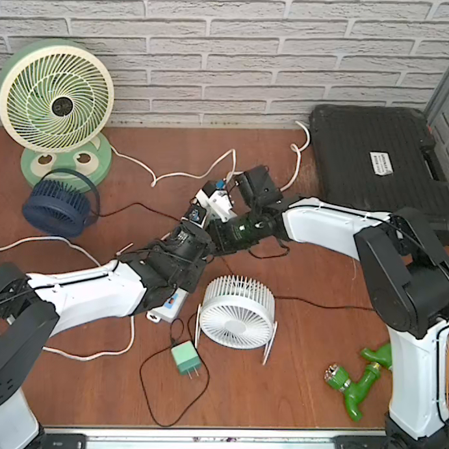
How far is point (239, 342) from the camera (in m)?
0.841
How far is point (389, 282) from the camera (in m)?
0.542
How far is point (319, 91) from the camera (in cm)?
118.9
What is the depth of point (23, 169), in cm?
111.0
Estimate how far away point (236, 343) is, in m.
0.844
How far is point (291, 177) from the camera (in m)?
1.113
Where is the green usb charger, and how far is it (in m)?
(186, 351), 0.850 m
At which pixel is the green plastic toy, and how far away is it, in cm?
(380, 358), 84.8 cm
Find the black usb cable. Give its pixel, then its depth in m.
(171, 347), 0.850 m
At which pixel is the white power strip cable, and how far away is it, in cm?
(296, 149), 112.8 cm
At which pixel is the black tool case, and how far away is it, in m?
(379, 158), 1.066 m
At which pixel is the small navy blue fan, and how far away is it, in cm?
(51, 208), 92.2 cm
